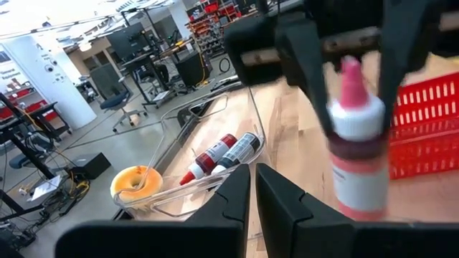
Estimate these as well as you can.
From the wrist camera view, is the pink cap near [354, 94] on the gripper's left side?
nope
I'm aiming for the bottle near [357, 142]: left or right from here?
right
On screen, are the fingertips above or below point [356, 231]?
above
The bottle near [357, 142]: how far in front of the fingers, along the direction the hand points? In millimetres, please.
18
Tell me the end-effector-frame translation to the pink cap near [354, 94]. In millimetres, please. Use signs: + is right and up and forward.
[52, 33, 20]
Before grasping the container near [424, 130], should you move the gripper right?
yep
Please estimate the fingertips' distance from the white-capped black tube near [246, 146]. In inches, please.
10.2
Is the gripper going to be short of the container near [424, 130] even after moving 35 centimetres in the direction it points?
nope
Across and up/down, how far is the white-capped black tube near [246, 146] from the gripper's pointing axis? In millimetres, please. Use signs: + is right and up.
[12, -93]
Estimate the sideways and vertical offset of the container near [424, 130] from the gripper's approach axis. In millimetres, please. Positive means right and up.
[236, -44]
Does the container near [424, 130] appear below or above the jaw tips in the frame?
above
